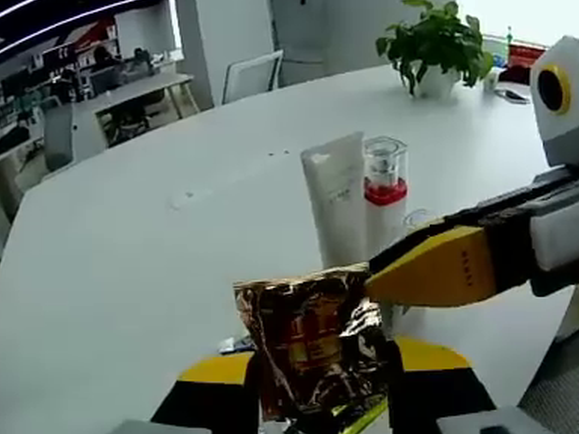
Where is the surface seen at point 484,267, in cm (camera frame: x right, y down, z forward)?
(7.5, 2.1, 10.7)

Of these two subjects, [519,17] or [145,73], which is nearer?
[519,17]

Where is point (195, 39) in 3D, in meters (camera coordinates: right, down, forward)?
(-0.909, -1.619, 2.544)

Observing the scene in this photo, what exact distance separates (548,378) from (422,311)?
0.160 metres

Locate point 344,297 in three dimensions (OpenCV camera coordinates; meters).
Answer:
(0.022, 0.034, 0.129)

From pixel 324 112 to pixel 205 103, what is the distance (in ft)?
7.705

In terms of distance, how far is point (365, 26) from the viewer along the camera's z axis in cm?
257.8

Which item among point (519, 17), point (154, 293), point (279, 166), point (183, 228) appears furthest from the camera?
point (519, 17)

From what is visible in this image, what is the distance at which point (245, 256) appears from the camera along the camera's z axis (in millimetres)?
431

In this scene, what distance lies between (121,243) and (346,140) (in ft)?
1.441

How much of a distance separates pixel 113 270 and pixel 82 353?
15.6 centimetres

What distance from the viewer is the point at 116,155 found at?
89.2 cm

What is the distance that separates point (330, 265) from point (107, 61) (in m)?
4.671

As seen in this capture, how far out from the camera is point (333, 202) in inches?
9.93

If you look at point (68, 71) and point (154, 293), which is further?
point (68, 71)

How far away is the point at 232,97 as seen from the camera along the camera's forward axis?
1.267 metres

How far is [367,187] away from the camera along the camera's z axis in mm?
280

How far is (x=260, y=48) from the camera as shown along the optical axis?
2.828m

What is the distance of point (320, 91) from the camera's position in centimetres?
114.4

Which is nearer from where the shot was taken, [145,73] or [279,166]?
[279,166]

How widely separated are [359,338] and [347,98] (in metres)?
1.009

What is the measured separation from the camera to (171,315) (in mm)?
359

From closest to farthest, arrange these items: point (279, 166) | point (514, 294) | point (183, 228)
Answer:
point (514, 294) → point (183, 228) → point (279, 166)
